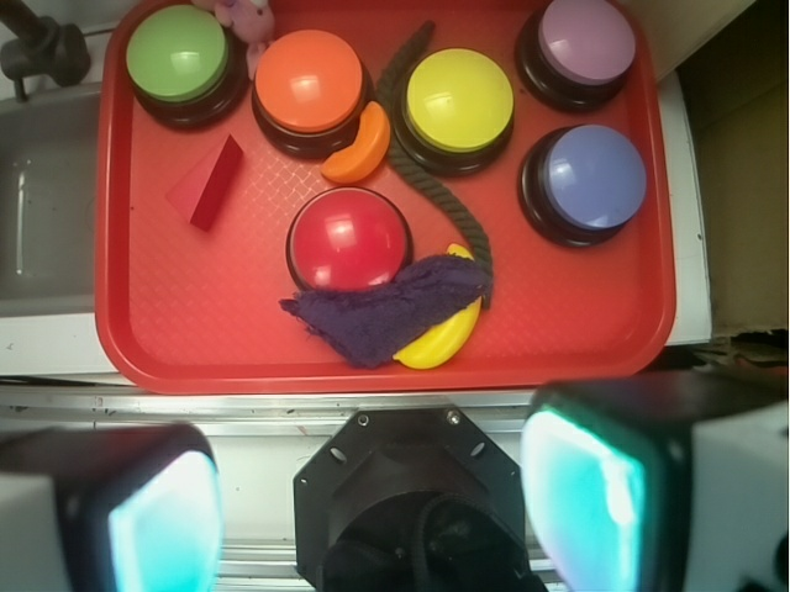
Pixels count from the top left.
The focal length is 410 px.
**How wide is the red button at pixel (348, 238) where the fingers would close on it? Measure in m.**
approximately 0.077 m

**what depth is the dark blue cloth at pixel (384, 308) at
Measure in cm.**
approximately 24.5 cm

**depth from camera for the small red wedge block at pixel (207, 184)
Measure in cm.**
approximately 26.5 cm

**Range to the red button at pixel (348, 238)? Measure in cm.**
approximately 25.4 cm

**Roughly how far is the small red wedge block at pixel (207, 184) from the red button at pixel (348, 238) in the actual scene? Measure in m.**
approximately 0.102 m

